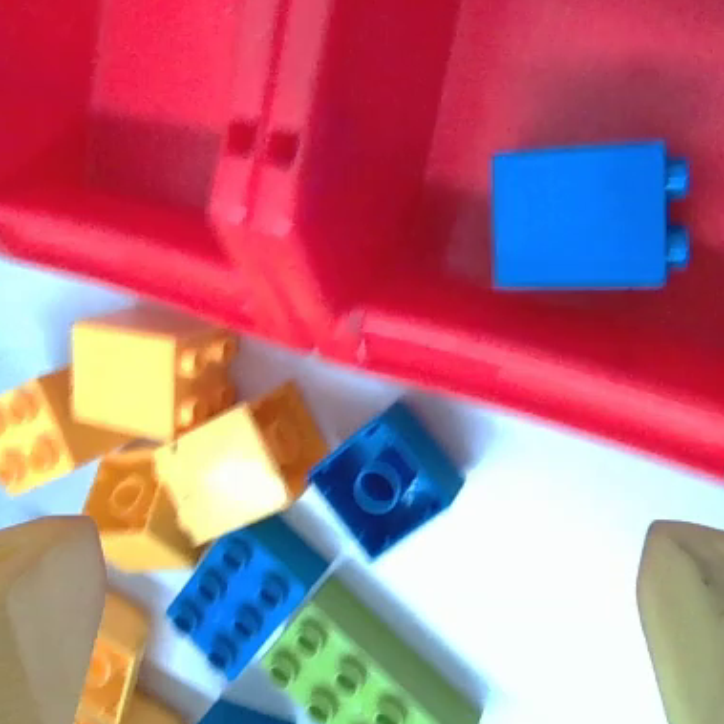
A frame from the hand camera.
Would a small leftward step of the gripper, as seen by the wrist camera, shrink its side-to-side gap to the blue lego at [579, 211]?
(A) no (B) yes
A
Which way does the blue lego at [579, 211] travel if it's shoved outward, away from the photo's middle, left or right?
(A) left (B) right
B
